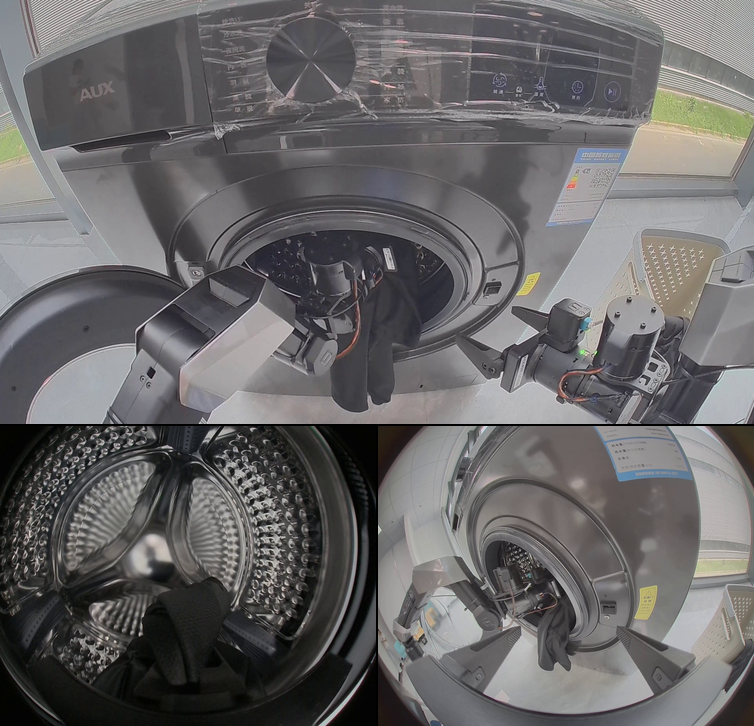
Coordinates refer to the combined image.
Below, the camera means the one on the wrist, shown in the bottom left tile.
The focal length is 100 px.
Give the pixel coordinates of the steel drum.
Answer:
[274,523]

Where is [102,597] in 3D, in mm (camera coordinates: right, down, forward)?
(-175, 44, 168)

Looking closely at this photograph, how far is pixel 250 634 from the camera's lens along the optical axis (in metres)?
0.165

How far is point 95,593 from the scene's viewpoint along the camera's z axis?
163 millimetres

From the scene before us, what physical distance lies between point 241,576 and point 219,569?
75 millimetres

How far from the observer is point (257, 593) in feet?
0.744

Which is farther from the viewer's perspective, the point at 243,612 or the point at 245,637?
the point at 243,612

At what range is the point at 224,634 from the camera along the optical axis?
23.7cm

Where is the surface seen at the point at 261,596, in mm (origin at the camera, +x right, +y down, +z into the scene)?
(182, 51, 214)

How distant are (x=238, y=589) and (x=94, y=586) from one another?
13.82 inches

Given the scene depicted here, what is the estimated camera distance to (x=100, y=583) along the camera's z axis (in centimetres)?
16.0

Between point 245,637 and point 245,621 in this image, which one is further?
point 245,621

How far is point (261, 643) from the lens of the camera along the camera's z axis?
0.136m

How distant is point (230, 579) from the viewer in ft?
0.858

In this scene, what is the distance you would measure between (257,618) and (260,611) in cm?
2.1

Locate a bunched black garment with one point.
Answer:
(188,621)

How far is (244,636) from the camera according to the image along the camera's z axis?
171 millimetres

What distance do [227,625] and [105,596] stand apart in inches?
11.11
